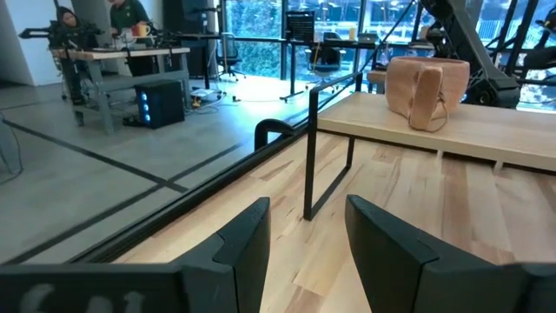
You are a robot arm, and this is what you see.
Prompt: Would the handle at (429, 81) go between two walls 5.6 cm apart?
Response: yes

Prompt: Need the handle at (429, 81)'s length.
Response: approx. 6.4 cm

